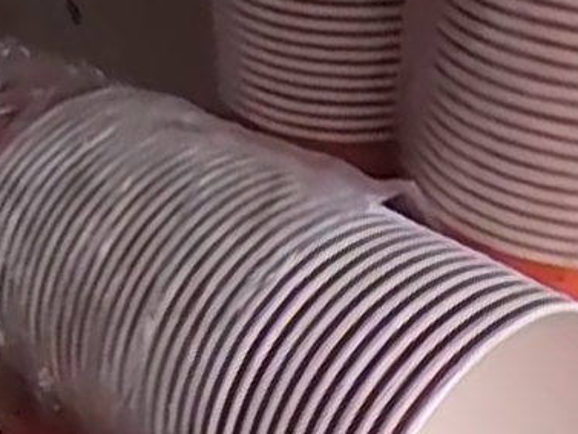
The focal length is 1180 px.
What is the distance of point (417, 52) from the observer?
577 mm

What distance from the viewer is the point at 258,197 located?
1.727 ft

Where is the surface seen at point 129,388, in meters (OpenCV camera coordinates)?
(-0.069, 0.074, 0.501)

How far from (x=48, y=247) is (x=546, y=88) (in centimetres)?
23.7

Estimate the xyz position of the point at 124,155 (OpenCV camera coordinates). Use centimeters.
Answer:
(-7.8, -2.9, 56.2)

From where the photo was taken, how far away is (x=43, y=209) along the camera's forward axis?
0.565 meters

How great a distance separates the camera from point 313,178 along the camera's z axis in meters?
0.533

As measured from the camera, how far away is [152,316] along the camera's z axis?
19.89 inches

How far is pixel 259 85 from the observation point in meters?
0.657

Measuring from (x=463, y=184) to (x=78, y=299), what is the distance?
18.3cm

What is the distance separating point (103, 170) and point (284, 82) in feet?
0.460

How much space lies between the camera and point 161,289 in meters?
0.512

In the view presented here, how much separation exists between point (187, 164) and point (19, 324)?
0.378 ft

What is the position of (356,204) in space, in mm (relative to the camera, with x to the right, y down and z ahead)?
(29, -5, 518)

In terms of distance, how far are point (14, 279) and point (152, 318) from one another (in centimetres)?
9.9

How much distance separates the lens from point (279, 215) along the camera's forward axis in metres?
0.517

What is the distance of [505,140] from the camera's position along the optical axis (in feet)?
1.686
